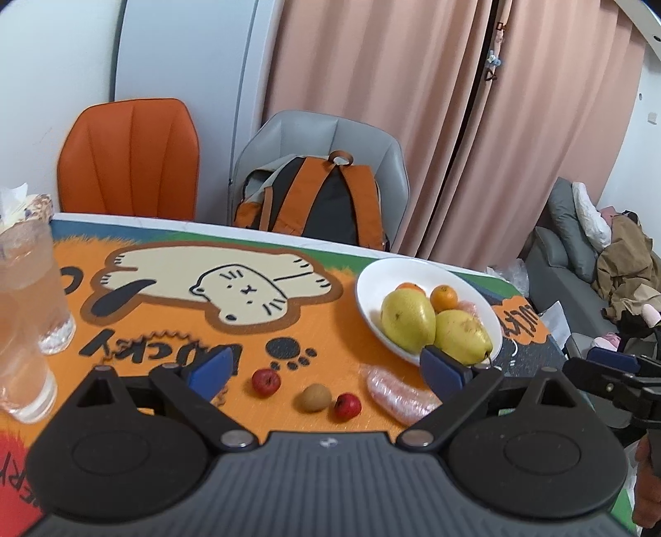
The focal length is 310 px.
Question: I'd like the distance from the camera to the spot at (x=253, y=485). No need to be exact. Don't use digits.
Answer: two inches

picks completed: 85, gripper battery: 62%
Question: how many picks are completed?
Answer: 85 picks

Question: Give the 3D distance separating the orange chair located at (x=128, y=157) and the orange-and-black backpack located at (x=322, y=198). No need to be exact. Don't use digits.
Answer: twenty-six inches

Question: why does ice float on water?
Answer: Water expands as it freezes, so ice is less dense than liquid water.

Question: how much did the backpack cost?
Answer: Can't tell from the photo

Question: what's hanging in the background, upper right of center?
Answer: Pink curtains

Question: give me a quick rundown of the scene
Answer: A table with a colorful cartoon-animal cover holds a white dish of fruit, a few small loose fruits and clear glasses on the left. Two chairs sit behind it, one orange and one grey with a backpack on it. Pink curtains hang behind, and a dark sofa piled with clothes is on the right.

